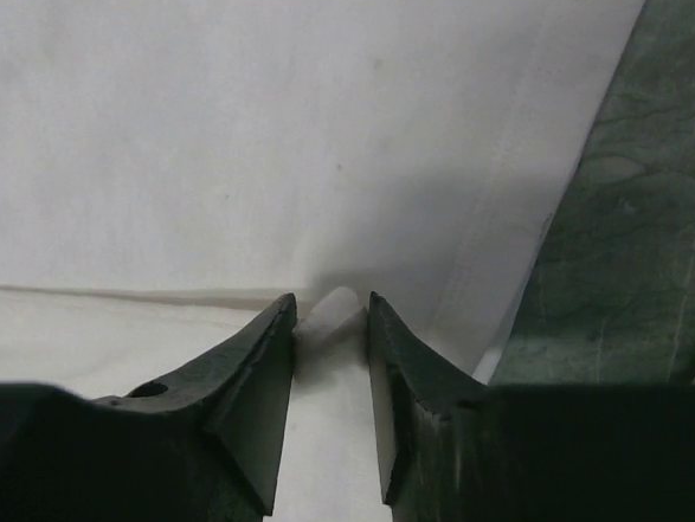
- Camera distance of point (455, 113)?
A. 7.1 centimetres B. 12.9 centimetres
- B.
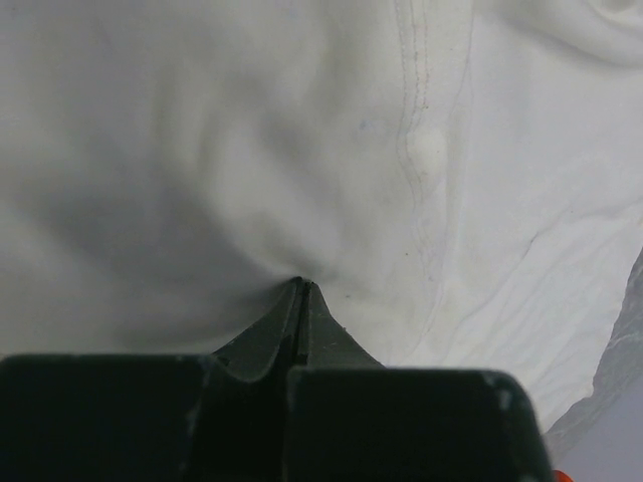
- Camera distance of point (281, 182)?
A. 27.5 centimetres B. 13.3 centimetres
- B.
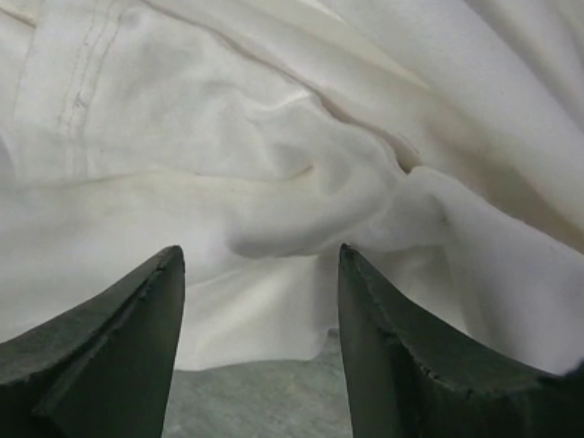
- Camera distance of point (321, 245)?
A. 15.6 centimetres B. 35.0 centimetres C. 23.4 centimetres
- A.
